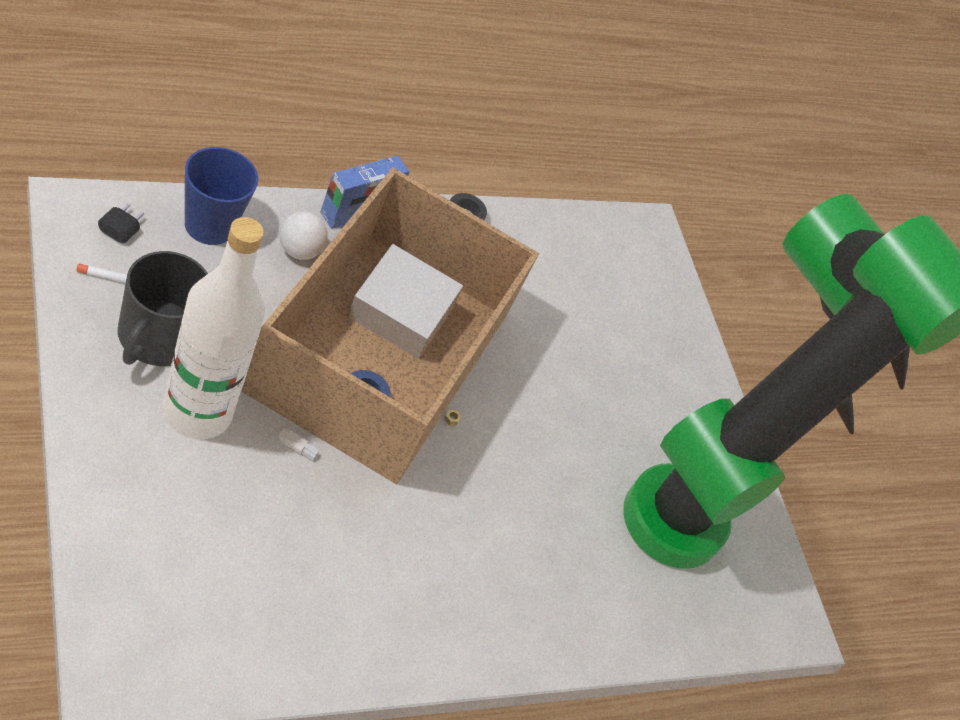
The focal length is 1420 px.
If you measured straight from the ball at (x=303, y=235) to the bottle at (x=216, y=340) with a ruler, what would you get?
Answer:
Around 31cm
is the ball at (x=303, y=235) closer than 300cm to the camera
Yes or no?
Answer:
Yes
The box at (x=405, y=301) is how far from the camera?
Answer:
Around 164cm
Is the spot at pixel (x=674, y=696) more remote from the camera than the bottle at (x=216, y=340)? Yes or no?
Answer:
Yes
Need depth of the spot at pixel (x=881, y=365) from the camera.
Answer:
Around 141cm
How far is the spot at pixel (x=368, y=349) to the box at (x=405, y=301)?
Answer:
Around 7cm
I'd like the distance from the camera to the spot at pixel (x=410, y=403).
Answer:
Around 162cm
